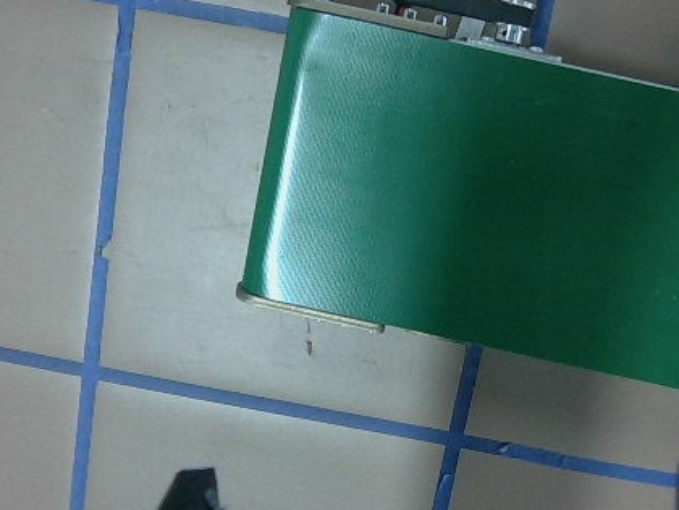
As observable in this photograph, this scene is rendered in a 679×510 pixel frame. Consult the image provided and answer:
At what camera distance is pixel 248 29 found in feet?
1.42

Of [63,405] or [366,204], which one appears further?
[63,405]

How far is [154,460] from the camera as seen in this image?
51.3 cm

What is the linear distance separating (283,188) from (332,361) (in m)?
0.14

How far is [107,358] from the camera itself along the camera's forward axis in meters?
0.50

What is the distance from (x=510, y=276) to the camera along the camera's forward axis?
1.241 ft

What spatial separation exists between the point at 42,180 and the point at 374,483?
28.4cm

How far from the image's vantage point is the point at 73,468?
52.2cm

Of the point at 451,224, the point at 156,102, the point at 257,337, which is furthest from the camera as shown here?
the point at 257,337

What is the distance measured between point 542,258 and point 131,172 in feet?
0.82

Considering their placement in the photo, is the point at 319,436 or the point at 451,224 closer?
the point at 451,224

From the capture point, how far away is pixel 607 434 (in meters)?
0.47

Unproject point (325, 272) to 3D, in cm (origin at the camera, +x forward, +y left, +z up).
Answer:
(38.7, 0.7, -0.9)

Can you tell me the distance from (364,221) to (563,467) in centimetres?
22.6

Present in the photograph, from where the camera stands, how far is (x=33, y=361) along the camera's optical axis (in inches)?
19.84

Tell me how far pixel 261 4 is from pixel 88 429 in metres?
0.30

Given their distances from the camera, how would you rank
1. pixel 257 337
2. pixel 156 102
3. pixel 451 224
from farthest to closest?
pixel 257 337
pixel 156 102
pixel 451 224

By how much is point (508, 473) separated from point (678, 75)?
0.27 metres

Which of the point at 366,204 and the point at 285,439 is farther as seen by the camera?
the point at 285,439

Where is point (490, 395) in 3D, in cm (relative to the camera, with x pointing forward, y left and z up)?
(47.4, -9.5, -8.9)

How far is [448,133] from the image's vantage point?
1.197ft

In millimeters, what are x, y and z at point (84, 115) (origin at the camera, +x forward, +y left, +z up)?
(456, 153, 84)

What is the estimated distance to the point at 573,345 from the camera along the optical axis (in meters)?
0.38
